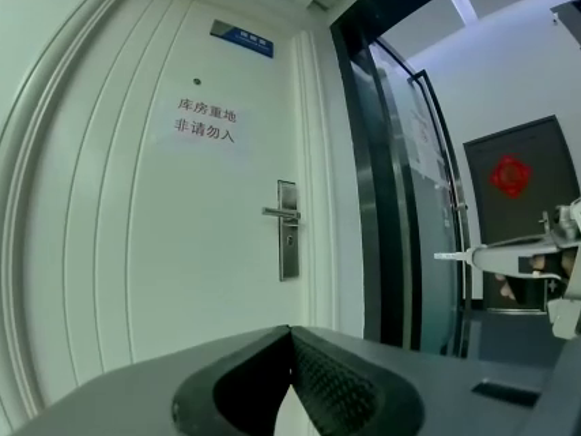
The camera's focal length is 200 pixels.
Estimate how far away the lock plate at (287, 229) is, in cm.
68.6
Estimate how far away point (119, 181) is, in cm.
42.6
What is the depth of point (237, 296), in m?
0.555
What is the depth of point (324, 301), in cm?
68.5
